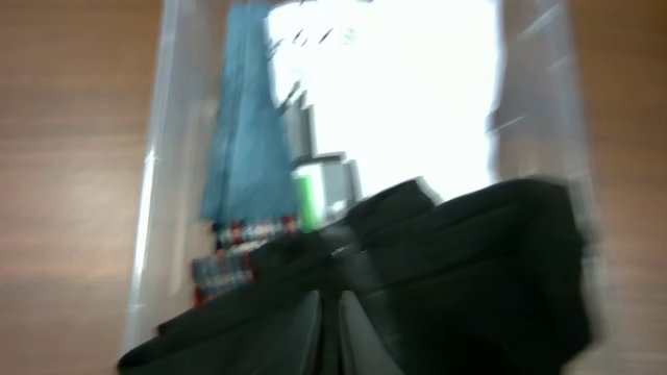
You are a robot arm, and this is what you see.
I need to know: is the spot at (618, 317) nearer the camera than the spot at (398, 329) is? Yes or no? No
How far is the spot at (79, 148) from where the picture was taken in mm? Roughly 325mm
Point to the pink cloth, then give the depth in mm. No pink cloth in view, so I can't say.
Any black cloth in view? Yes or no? Yes
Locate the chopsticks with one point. I'd need a view that shows the chopsticks, and this one doesn't.
